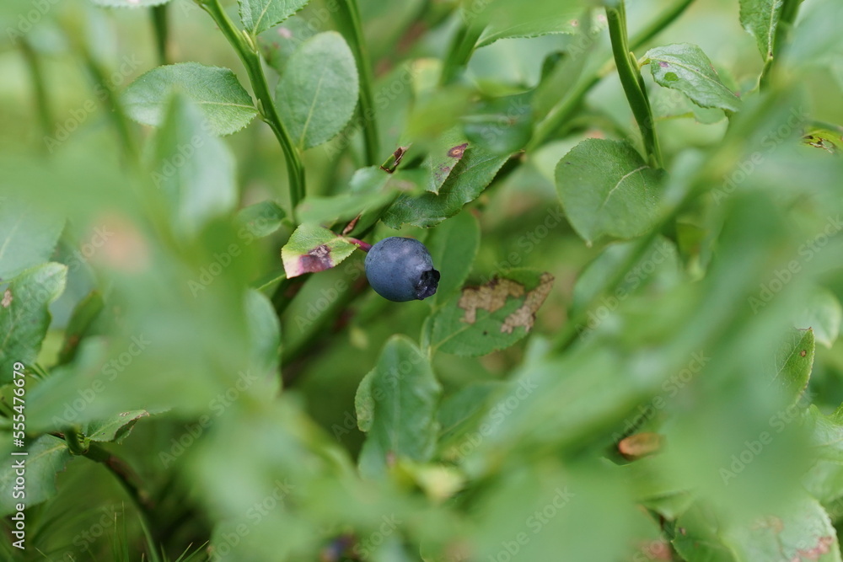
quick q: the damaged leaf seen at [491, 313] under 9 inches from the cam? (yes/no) Yes
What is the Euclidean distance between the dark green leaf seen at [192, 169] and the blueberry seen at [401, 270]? 1.4 inches
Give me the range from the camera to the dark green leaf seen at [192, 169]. 3.6 inches
